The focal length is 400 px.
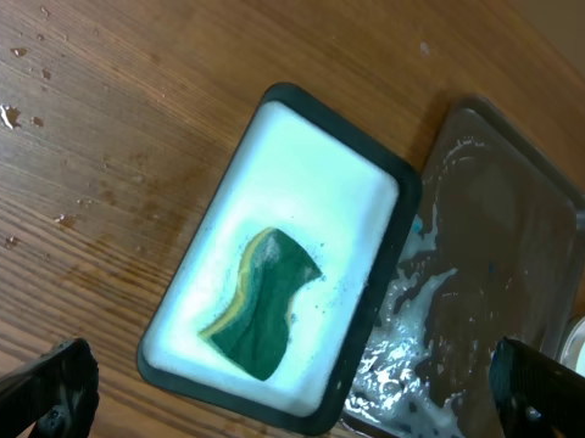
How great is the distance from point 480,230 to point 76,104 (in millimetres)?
446

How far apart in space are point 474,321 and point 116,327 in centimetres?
38.8

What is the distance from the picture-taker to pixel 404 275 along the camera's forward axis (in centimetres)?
42.8

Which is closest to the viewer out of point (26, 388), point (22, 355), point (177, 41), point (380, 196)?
point (26, 388)

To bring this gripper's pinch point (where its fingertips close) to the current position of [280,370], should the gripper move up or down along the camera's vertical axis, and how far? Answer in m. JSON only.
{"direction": "down", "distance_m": 0.104}

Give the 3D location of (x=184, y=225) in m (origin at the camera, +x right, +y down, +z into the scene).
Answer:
(-0.093, 0.006, 0.342)

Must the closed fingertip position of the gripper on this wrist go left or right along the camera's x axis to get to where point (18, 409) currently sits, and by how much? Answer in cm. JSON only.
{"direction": "left", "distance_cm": 4.8}

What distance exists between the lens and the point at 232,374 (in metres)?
0.34

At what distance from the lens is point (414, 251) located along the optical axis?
436 millimetres

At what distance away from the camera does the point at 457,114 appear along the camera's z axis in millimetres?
471

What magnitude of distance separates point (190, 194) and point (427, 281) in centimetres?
27.3

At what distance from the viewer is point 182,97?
0.35 meters

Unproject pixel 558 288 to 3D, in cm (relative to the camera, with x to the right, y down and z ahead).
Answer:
(36.0, 9.5, 52.8)

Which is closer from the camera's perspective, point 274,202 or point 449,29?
point 274,202

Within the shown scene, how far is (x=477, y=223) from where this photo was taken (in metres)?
0.47

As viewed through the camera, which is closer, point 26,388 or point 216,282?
point 26,388

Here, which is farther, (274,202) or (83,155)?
(274,202)

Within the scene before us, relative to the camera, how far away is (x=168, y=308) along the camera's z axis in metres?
0.33

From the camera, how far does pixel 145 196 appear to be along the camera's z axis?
33.1 centimetres

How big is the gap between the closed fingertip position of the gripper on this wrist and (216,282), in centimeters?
25.6

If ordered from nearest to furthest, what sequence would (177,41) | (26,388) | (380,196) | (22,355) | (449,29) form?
(26,388)
(22,355)
(177,41)
(380,196)
(449,29)

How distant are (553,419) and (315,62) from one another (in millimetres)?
386

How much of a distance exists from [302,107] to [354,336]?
0.740ft

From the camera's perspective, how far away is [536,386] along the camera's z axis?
0.08 metres

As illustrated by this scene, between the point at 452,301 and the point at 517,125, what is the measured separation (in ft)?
0.83

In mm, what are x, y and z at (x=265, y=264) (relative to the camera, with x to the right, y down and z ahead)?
(-24, 40, 348)

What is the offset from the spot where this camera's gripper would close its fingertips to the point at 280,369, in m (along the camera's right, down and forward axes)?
(-0.010, 0.103, 0.265)
